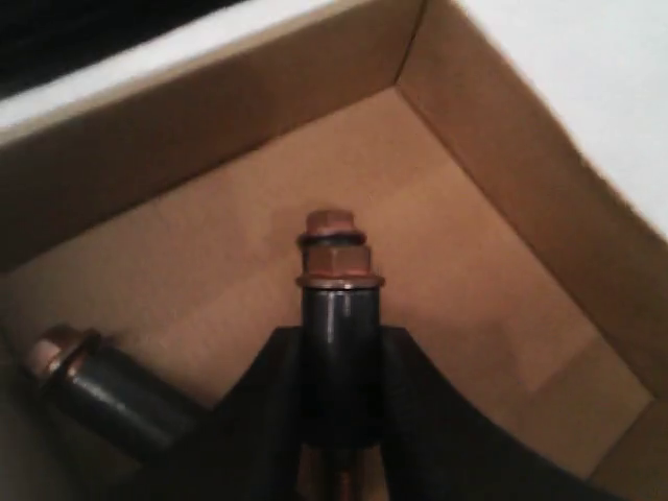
How far off is the cardboard box @ [522, 177] from whoever took this picture?
a: 145 millimeters b: 74 millimeters c: 37 millimeters
a
What's the distance from my viewpoint to the spot at pixel [169, 478]?
a: 113 millimeters b: 201 millimeters c: 63 millimeters
c
Less than 41 millimeters from the camera: is that where the spot at pixel [283, 362] is?
a: No b: Yes
a
How far is the spot at pixel [42, 301] from where the picture was taken?
a: 255 millimeters b: 131 millimeters c: 499 millimeters
b
Straight-line distance, the spot at pixel [646, 319] to the spot at pixel [600, 249]?
22 millimeters
